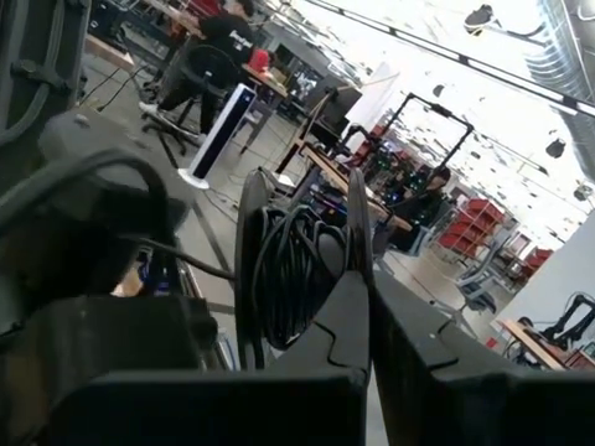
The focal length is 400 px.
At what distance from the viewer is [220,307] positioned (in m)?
2.147

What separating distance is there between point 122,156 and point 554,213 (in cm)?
540.9

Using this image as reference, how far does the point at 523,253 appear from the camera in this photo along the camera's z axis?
4.630m

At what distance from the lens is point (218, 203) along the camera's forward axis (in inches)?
132.10

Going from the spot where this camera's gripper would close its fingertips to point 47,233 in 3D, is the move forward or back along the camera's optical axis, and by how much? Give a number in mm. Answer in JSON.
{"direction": "forward", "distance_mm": 62}

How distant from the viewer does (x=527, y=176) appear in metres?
4.650

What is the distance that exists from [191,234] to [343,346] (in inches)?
106.47

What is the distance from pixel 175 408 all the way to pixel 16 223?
0.174 m

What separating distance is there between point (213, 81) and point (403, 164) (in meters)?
1.906

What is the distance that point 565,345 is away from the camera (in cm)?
263.8

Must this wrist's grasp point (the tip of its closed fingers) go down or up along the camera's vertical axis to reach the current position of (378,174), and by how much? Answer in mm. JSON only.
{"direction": "up", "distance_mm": 469}

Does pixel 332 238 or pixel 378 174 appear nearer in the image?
pixel 332 238

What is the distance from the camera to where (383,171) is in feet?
11.870

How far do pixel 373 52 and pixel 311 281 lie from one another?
5.201 m

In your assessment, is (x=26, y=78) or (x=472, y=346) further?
(x=26, y=78)

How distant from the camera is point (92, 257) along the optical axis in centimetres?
17.9

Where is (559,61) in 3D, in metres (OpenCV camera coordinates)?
(2.278, -1.406, 3.280)

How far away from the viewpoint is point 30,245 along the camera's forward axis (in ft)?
0.571

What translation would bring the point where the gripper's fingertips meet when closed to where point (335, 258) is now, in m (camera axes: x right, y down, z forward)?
(-0.007, -0.007, 0.013)

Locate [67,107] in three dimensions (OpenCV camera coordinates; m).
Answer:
(-0.148, -0.075, 0.268)

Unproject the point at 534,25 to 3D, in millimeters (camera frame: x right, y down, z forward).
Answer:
(1972, -1643, 3149)

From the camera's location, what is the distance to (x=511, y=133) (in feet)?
15.272

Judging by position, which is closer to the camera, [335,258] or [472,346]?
[472,346]

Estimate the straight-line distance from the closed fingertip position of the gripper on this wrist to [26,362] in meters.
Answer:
0.123

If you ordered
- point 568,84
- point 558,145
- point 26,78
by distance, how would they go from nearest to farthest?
point 26,78 → point 568,84 → point 558,145

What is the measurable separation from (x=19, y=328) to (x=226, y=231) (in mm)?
2884

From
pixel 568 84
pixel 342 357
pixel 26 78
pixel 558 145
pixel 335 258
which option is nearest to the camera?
pixel 342 357
